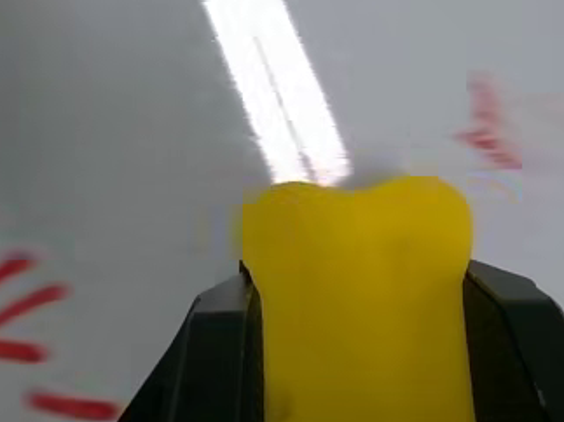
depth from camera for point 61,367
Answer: Point 61,367 sits about 11.5 cm away.
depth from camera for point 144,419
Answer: Point 144,419 sits about 6.8 cm away.
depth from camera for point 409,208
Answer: Point 409,208 sits about 9.5 cm away.
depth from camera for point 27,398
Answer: Point 27,398 sits about 11.4 cm away.
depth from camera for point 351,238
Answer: Point 351,238 sits about 9.3 cm away.
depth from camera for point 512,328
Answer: Point 512,328 sits about 7.4 cm away.
